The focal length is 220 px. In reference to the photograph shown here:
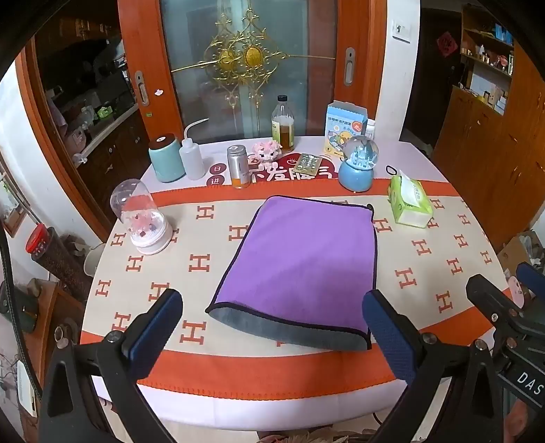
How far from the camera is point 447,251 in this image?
418 millimetres

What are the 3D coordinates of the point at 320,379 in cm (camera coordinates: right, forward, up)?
(7.9, 27.0, -25.3)

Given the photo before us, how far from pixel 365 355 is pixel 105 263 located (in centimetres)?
62.4

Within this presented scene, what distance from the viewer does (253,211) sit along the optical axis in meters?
0.525

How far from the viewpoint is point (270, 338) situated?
31.9 centimetres

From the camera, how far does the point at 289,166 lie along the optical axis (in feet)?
2.152

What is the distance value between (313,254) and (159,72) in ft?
2.626

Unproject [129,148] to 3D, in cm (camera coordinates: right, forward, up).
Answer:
(-126.1, 152.2, 66.5)

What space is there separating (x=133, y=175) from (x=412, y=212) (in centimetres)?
198.4

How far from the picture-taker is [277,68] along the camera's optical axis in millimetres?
638

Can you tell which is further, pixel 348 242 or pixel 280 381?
pixel 348 242

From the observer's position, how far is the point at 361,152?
50.4 cm

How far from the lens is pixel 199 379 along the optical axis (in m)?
0.270

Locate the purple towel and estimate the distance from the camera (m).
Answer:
[302,259], 0.424 m

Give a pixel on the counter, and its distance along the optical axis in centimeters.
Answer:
(428, 273), 38.5 centimeters

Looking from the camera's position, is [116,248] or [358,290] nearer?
[358,290]

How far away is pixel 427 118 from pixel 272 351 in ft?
11.097

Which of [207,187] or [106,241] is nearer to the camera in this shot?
[207,187]

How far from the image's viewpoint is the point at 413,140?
96.60 inches
